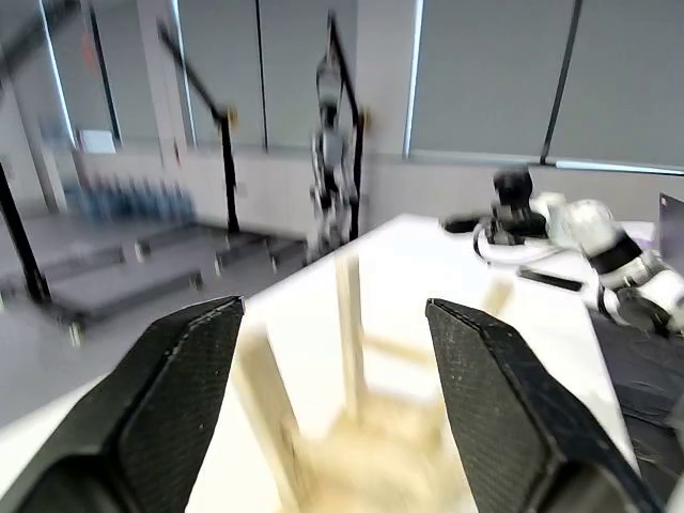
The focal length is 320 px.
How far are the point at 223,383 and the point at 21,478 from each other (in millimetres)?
45

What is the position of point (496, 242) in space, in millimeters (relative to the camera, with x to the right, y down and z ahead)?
(234, -57, 491)

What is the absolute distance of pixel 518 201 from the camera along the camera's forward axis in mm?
461

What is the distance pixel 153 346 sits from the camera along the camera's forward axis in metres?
0.07

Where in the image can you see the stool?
(354,422)

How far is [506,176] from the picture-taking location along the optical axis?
0.46 m

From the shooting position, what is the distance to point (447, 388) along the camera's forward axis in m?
0.09

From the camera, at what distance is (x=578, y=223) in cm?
44.8

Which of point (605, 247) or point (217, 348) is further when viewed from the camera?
point (605, 247)

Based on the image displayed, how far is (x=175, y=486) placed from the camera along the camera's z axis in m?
0.07

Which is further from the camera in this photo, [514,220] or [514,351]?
[514,220]

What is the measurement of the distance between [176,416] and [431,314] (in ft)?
0.24

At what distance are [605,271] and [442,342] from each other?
499 millimetres

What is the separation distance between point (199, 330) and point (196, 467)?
0.105ft

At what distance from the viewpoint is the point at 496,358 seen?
64 mm

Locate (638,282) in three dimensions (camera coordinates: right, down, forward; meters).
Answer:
(0.393, 0.004, 0.429)

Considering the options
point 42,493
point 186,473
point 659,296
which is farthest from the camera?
point 659,296

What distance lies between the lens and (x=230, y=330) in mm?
91
